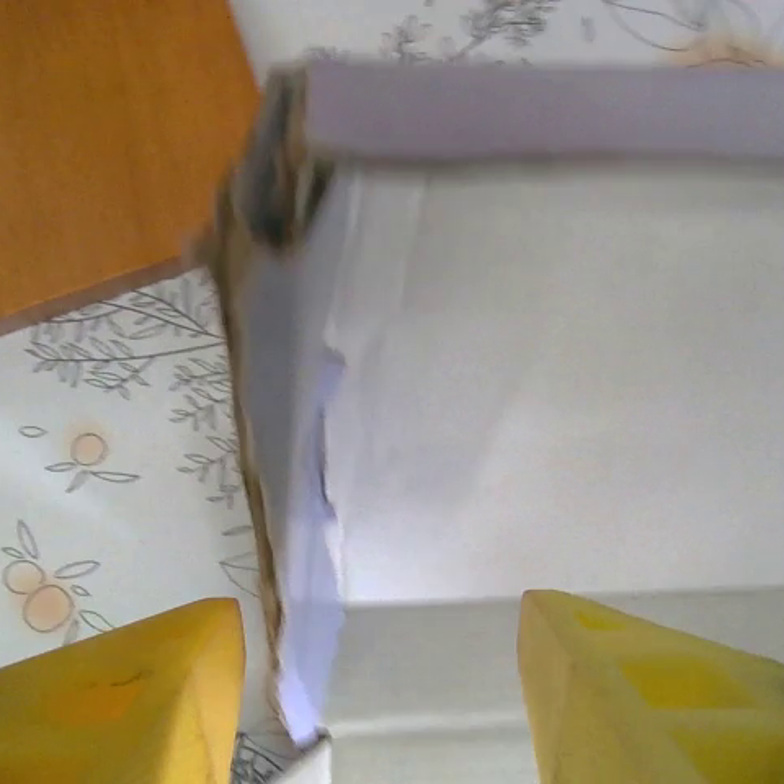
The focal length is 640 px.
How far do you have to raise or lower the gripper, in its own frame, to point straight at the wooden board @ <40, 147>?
The gripper's vertical error to the wooden board @ <40, 147>, expressed in its own frame, is 2.4 inches up.
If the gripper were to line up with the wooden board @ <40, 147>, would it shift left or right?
Compared with the jaws, the wooden board @ <40, 147> is off to the left.
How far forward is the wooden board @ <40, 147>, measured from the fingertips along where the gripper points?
Projected onto the approach axis, the distance from the fingertips to the wooden board @ <40, 147> comes to 3.1 inches.
